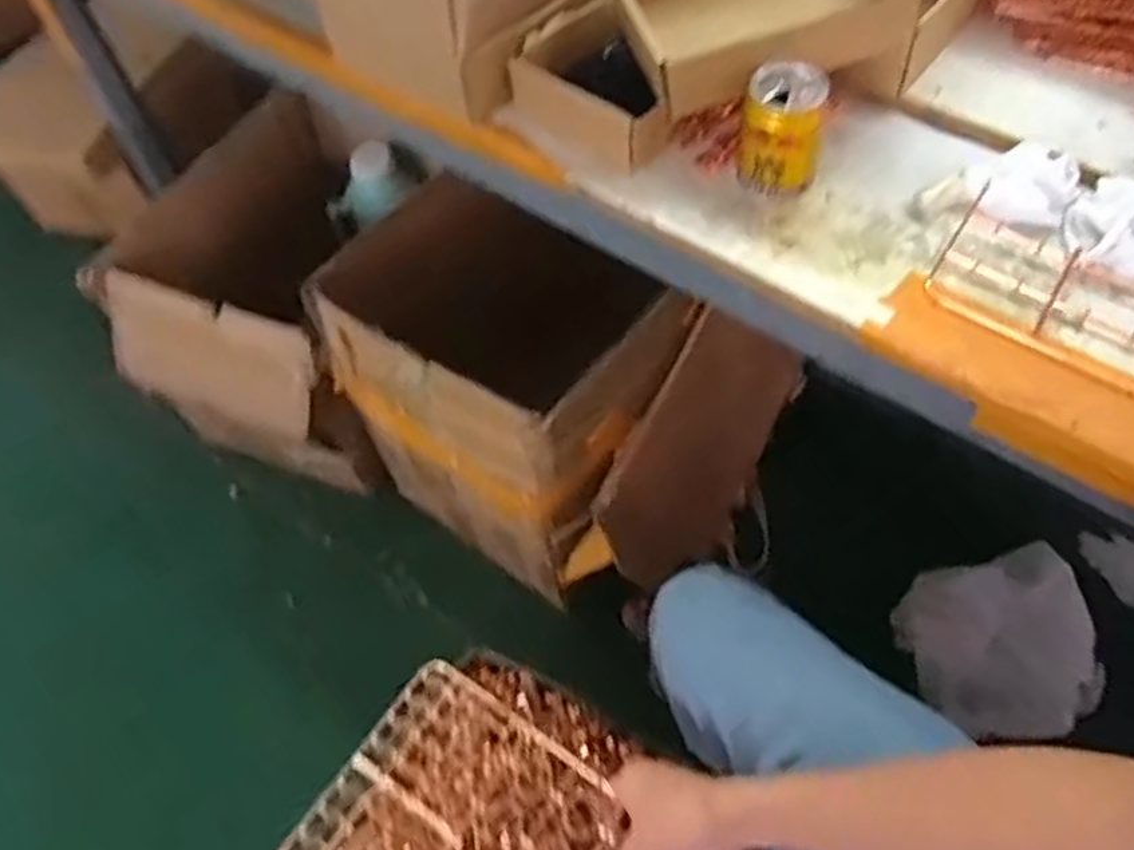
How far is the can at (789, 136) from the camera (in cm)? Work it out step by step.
Opposite edges: (792, 61), (771, 195)
Actual size ~ 10.7 cm
Apparent size = sqrt((792 - 771)**2 + (195 - 61)**2) = 136 px
Focal length ~ 810 px
Depth = focal length * actual size / apparent size = 810 * 10.7 / 136 = 63.7 cm
